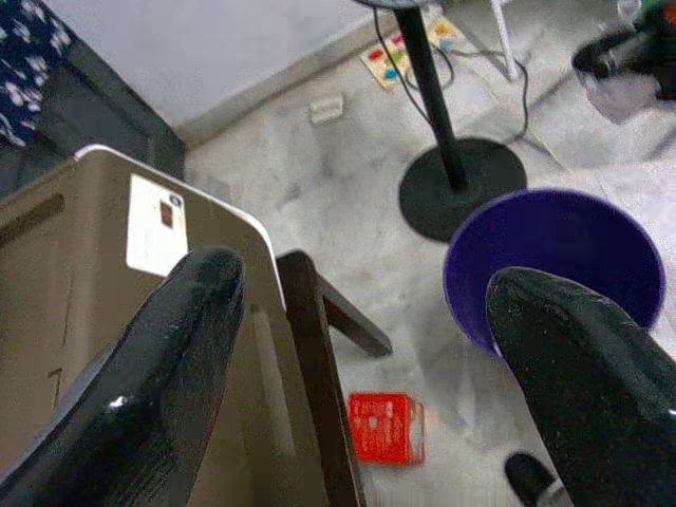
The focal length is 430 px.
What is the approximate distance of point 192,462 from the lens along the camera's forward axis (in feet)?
0.244

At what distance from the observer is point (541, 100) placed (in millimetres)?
1024

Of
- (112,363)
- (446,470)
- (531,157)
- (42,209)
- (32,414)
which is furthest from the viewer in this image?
(531,157)

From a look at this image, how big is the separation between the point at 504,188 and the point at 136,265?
2.683 feet

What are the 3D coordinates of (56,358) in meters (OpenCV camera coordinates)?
(-0.170, 0.064, 0.257)

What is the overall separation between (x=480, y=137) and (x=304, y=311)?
2.317ft

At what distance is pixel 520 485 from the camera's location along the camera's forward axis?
2.319 feet

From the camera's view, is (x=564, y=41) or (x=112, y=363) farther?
(x=564, y=41)

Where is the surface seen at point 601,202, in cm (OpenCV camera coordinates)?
(35.4, -6.7, 58.5)

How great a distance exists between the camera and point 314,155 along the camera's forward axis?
3.985 ft

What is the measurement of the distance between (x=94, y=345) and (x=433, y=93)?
0.681 metres

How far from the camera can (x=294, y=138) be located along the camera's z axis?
1.276 metres

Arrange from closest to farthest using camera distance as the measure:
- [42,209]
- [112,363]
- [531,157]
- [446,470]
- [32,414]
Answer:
[112,363] → [32,414] → [42,209] → [446,470] → [531,157]

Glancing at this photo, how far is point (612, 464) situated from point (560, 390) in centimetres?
1.4

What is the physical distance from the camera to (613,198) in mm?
867

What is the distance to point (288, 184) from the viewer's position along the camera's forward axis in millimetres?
1203

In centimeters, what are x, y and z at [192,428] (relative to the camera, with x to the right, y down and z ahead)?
(-2.5, 3.0, 7.2)

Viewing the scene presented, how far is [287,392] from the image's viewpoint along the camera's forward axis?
0.364 metres

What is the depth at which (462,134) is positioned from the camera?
106.5 cm

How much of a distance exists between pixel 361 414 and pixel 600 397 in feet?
2.398

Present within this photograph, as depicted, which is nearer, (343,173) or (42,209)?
(42,209)

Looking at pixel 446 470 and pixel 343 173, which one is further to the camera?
pixel 343 173

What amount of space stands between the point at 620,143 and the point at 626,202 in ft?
0.479
